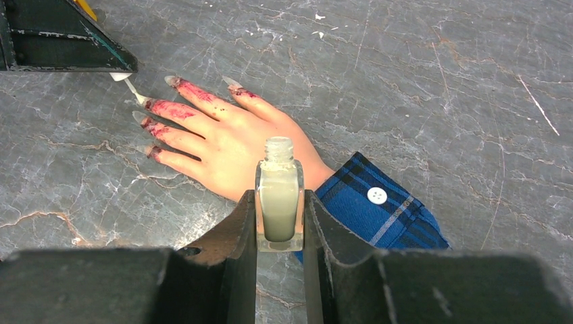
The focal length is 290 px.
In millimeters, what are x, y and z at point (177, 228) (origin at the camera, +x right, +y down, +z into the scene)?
(-84, 51, 228)

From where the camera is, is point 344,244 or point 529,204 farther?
point 529,204

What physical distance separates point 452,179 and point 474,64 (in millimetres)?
132

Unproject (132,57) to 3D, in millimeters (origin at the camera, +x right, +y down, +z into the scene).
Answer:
(-124, -86, 236)

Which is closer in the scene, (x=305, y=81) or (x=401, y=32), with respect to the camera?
(x=305, y=81)

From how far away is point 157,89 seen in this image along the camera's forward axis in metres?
0.275

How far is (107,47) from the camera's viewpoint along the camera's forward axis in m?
0.221

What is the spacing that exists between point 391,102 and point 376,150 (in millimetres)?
53

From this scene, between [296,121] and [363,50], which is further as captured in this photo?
[363,50]

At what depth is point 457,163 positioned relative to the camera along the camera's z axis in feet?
0.829

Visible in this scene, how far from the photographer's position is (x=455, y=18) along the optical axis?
31.6 cm

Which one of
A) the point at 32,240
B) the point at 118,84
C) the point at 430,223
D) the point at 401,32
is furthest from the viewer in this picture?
the point at 401,32

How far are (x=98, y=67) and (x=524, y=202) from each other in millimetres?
358

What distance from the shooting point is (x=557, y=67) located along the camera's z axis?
0.293 metres

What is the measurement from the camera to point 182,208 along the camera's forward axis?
234 millimetres

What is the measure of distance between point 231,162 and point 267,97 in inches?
3.58

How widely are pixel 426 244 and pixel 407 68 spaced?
0.609 ft

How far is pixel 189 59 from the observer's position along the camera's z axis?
0.289m

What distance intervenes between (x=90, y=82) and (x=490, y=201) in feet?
1.231

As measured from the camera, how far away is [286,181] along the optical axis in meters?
0.113

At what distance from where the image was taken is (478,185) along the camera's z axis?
0.245 meters

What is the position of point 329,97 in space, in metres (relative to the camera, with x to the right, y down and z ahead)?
(0.042, -0.062, 0.275)

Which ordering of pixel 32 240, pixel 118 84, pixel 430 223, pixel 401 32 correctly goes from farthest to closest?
pixel 401 32 → pixel 118 84 → pixel 32 240 → pixel 430 223
